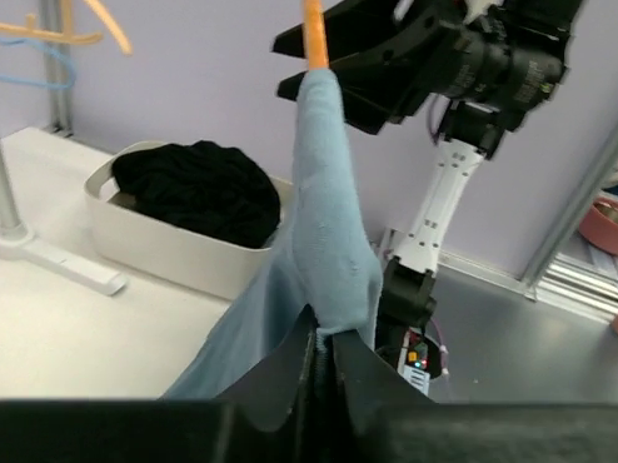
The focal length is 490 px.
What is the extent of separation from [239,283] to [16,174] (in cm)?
47.8

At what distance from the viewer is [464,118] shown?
61.0 cm

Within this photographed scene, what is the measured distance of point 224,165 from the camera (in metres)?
0.763

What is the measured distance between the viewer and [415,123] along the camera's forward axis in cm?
85.4

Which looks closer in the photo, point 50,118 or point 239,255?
point 239,255

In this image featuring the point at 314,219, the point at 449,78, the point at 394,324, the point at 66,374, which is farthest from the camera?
the point at 394,324

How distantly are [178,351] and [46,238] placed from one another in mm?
295

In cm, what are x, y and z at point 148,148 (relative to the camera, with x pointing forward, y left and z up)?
(82.0, 26.4, 13.6)

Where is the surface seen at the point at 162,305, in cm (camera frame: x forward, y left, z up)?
(69.6, 20.8, -10.6)

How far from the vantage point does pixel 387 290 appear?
62.3cm

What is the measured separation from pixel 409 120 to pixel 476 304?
0.345m

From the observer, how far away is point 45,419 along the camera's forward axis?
0.033 meters

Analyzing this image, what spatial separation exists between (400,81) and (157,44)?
72.5 centimetres

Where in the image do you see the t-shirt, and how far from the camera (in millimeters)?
[334,229], 145 millimeters

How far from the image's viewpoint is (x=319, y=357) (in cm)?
9.9

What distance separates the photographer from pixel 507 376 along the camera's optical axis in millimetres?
723

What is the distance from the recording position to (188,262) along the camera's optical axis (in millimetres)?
693

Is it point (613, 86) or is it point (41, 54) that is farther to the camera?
point (41, 54)
